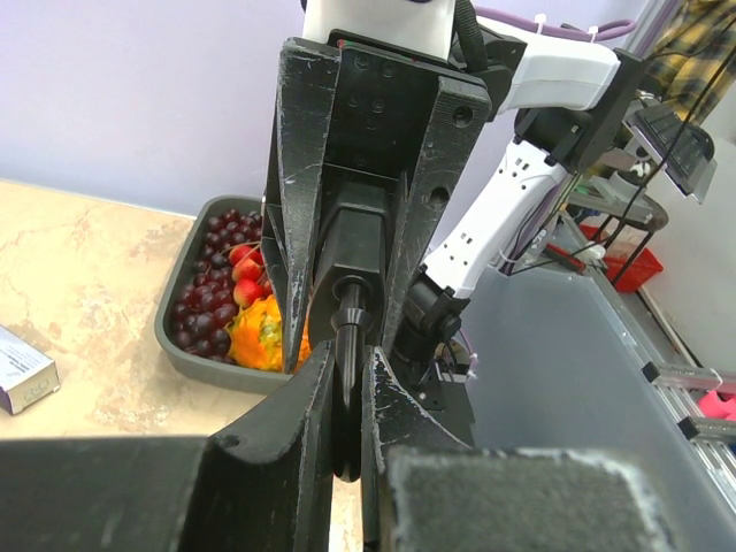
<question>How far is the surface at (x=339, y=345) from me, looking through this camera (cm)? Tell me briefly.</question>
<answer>Roughly 12.9 cm.</answer>
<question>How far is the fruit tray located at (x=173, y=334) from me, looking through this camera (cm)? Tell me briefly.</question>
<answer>Roughly 53.0 cm.</answer>
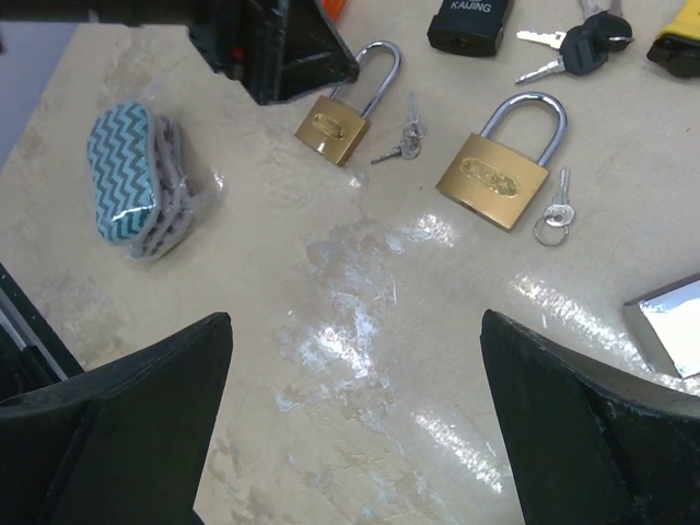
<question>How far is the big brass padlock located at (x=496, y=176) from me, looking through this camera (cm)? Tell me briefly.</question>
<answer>Roughly 31.5 cm.</answer>
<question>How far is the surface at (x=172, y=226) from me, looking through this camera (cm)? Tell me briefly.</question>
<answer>Roughly 42.7 cm.</answer>
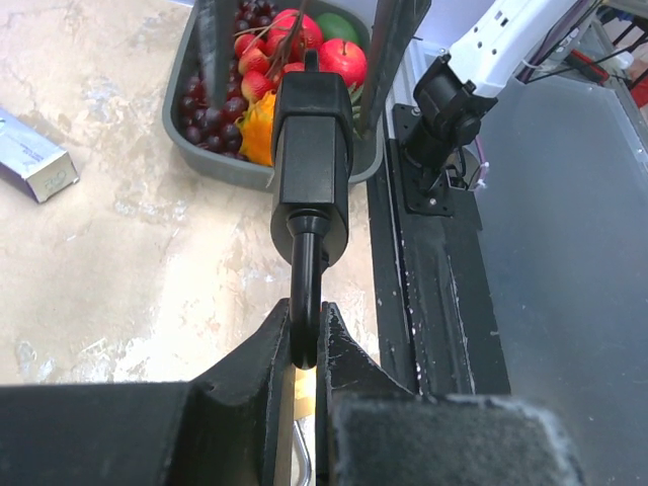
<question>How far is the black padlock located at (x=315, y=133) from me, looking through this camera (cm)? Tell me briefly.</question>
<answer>Roughly 12.1 cm.</answer>
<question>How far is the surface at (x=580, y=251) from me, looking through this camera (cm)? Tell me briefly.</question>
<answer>Roughly 57.3 cm.</answer>
